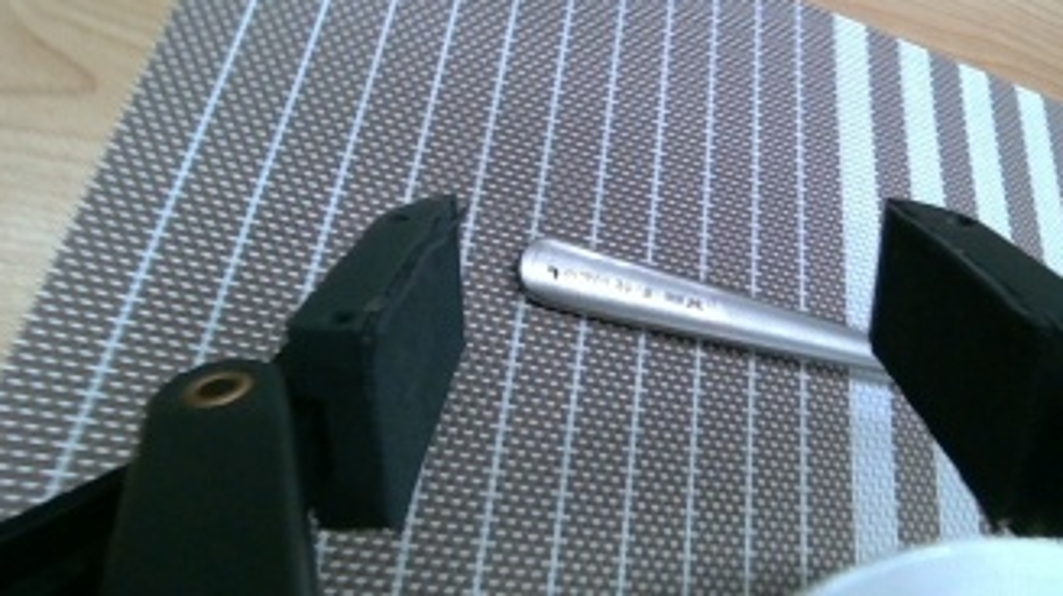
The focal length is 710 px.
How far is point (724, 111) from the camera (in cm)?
17.4
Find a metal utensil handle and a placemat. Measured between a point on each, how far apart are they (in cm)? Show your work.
Metal utensil handle: at (581, 280), depth ≈ 14.1 cm
Placemat: at (435, 37), depth ≈ 15.3 cm
Difference in the image plane ≈ 6.1 cm
Depth difference = 15.3 − 14.1 = 1.2 cm
Distance = √(difference in the image plane² + depth difference²) = √(6.1² + 1.2²) = 6.2 cm
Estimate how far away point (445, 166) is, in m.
0.143
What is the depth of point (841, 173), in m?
0.180
